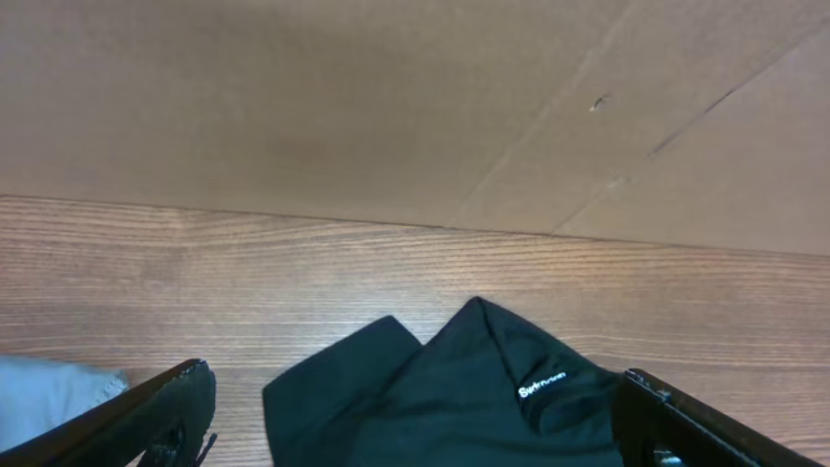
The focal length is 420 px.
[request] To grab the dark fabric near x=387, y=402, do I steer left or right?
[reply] Left
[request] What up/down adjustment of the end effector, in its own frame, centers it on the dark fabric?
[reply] 25.6 centimetres down
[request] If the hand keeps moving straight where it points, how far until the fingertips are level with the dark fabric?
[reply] 22.7 centimetres
